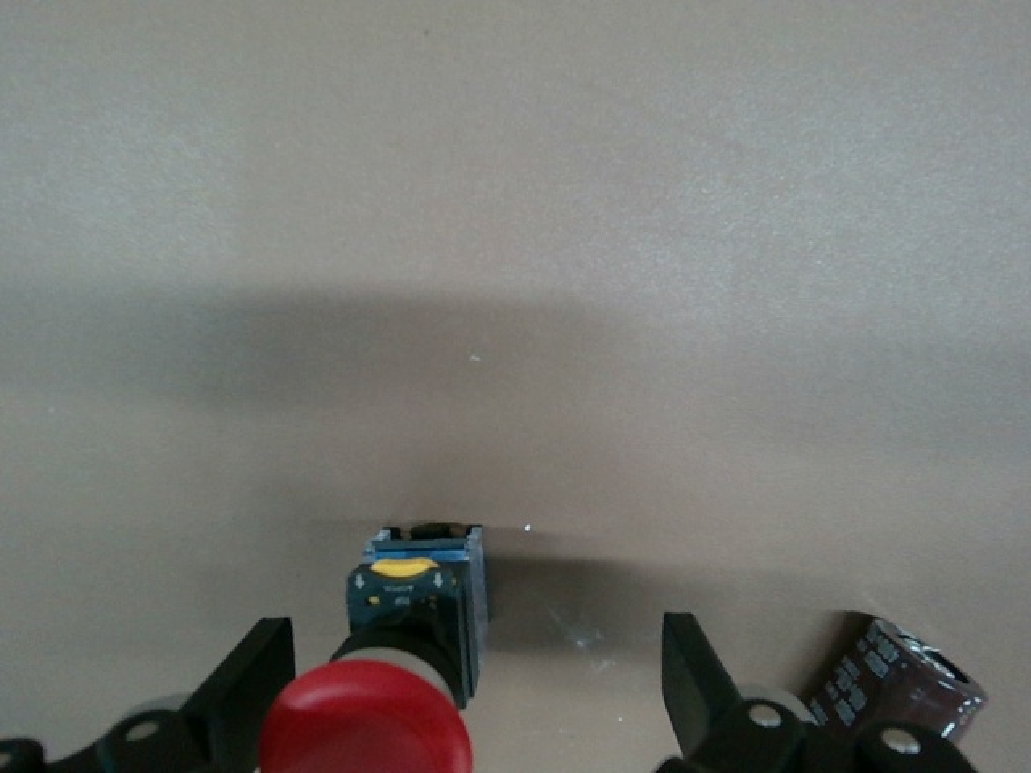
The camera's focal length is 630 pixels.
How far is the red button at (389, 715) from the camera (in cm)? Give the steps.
Actual size ≈ 3.3 cm
Edge pixels: (268, 715), (461, 715)
Size in the image = 461 - 268 = 193 px
Depth = focal length × actual size / size in the image = 630 × 3.3 / 193 = 10.8 cm
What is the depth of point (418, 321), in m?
0.17
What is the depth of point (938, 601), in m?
0.18
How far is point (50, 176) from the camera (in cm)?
16.6
